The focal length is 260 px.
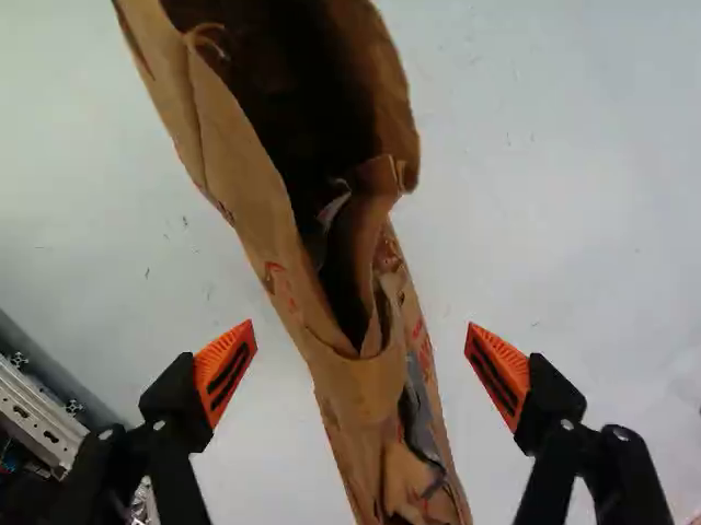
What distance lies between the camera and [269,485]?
484mm

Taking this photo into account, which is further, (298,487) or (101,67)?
(298,487)

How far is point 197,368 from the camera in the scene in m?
0.130

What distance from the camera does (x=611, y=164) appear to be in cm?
36.5

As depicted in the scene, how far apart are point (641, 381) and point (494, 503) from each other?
0.389 metres

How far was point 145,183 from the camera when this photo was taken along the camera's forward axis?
33.2 cm

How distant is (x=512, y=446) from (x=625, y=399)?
243mm

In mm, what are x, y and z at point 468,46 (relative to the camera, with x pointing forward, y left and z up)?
(313, -132, 278)

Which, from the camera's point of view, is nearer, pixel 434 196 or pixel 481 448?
pixel 434 196

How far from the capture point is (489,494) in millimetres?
540

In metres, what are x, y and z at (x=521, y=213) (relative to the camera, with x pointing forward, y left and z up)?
(0.377, -0.233, 0.087)

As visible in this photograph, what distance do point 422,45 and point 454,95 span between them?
6.9 cm

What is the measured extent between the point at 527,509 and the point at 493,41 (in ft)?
1.454

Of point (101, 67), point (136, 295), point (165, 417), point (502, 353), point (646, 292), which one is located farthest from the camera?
point (646, 292)

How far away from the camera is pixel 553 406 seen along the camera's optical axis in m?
0.111

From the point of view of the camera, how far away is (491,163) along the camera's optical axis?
0.354 m

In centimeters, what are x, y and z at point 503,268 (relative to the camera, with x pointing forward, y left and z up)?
(39.9, -21.8, 0.8)

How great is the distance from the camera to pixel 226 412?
0.434m

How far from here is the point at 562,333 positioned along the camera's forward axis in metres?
0.440

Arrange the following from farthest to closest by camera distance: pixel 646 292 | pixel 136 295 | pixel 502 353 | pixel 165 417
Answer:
1. pixel 646 292
2. pixel 136 295
3. pixel 502 353
4. pixel 165 417

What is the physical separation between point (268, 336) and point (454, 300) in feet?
0.960

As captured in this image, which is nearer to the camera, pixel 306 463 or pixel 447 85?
pixel 447 85

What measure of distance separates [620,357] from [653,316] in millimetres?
90
